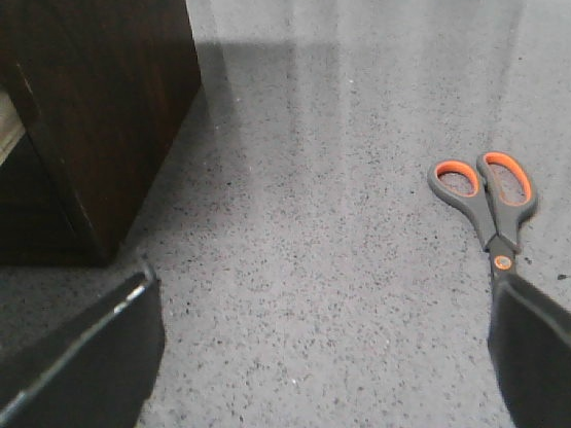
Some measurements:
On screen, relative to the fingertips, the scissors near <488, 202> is higher.
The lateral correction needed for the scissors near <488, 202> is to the right.
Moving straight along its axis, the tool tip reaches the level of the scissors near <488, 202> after 24.4 cm.
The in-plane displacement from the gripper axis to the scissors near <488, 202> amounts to 11.9 cm right and 8.4 cm down.
